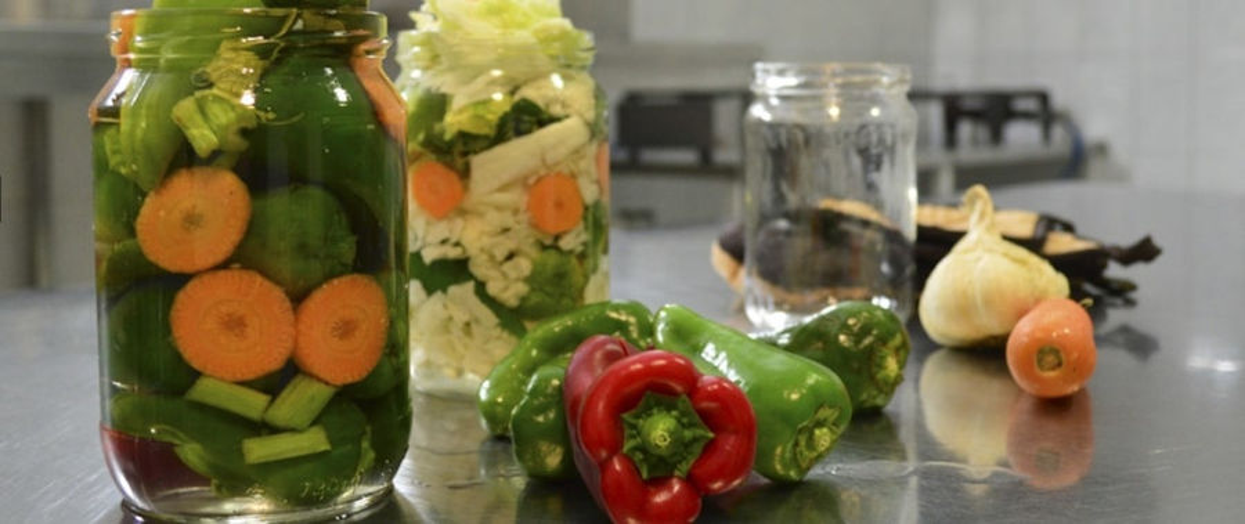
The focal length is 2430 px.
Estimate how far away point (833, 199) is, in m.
1.13
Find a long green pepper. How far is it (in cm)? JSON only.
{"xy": [771, 390], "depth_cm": 79.0}
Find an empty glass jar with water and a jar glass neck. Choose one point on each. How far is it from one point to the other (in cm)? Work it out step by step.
Empty glass jar with water: at (827, 190), depth ≈ 113.2 cm
Jar glass neck: at (240, 31), depth ≈ 73.0 cm
Gap across the image ≈ 21.4 cm
Depth gap = 113.2 - 73.0 = 40.2 cm
Distance = √(gap across the image² + depth gap²) = √(21.4² + 40.2²) = 45.5 cm
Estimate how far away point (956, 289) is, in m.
1.04
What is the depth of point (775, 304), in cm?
111.6
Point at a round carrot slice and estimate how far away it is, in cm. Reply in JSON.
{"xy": [233, 325], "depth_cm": 72.5}
